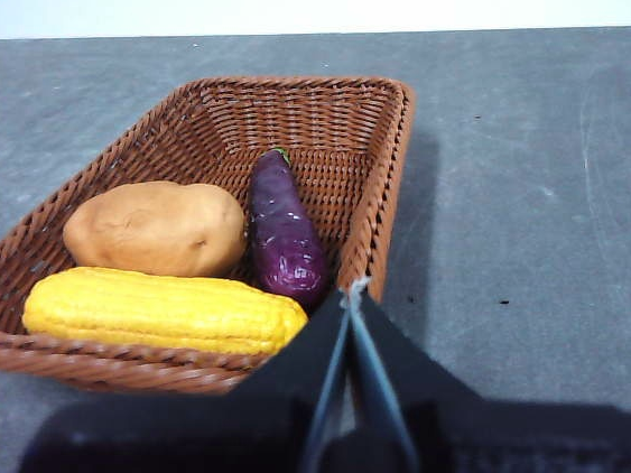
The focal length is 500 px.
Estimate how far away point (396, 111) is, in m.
0.35
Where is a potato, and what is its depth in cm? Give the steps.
Location: (151, 226)
Opposite edges: (66, 222), (245, 233)
Size in pixels = sqrt((245 - 66)^2 + (233 - 222)^2) = 179 px
Real size ≈ 8.9 cm
Depth = focal length * real size / size in pixels = 500 * 8.9 / 179 = 24.9 cm
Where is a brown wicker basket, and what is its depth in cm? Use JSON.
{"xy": [343, 126], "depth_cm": 40.9}
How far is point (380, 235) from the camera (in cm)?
24.2
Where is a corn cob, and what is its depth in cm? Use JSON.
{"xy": [90, 304], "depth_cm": 22.5}
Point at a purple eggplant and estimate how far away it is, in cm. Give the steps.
Location: (288, 254)
Opposite edges: (251, 244), (311, 221)
Size in pixels = sqrt((311 - 251)^2 + (244 - 221)^2) = 64 px
Real size ≈ 3.3 cm
Depth = focal length * real size / size in pixels = 500 * 3.3 / 64 = 25.8 cm
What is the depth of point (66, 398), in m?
0.25
